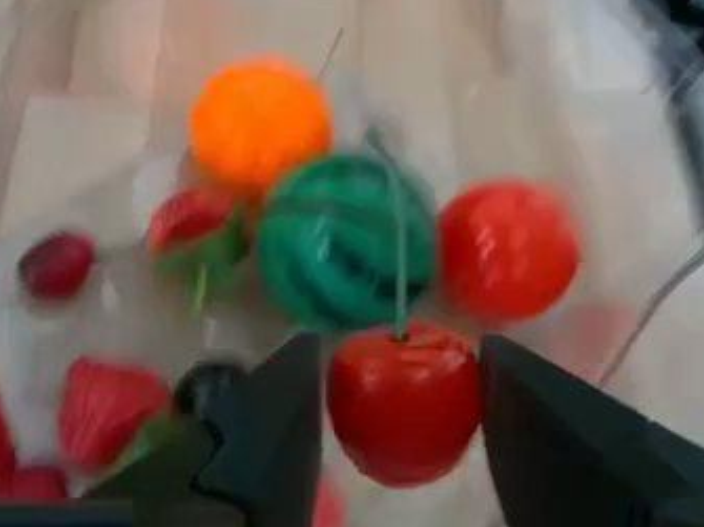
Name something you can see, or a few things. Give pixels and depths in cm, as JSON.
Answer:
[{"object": "round red fruit", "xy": [507, 248], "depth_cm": 23.7}, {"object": "green striped melon ball", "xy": [339, 238], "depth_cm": 19.7}, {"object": "little red fruit", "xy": [402, 408], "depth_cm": 9.9}, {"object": "orange ball", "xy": [261, 120], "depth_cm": 23.0}]

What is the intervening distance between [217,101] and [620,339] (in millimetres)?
197

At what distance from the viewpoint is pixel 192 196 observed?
0.224 m

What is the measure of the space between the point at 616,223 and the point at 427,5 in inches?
5.76

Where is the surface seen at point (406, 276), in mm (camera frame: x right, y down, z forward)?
(16, 4, 202)

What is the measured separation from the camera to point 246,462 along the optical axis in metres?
0.065

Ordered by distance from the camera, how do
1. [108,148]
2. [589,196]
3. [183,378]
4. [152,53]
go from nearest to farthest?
1. [183,378]
2. [108,148]
3. [152,53]
4. [589,196]

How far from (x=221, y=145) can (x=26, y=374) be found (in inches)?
3.75

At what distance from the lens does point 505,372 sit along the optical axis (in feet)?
0.302

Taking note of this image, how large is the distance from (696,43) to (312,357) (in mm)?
643

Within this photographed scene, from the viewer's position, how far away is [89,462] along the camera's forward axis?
18.7cm

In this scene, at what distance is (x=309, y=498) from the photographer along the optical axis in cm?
9.0

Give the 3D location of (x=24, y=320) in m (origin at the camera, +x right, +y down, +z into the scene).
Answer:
(-0.105, 0.018, 0.215)

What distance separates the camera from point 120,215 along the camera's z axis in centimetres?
24.2

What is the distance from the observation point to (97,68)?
26.4 centimetres

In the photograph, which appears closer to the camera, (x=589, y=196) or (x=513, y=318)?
(x=513, y=318)

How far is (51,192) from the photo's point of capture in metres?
0.236

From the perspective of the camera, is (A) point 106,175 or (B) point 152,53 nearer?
(A) point 106,175
